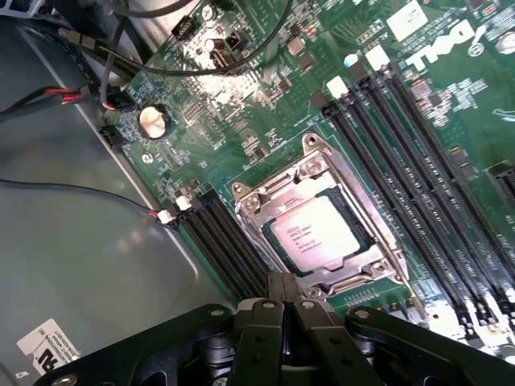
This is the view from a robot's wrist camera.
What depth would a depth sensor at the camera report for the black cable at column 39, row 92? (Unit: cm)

17.3 centimetres

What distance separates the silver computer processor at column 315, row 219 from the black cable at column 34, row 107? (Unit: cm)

16.5 centimetres

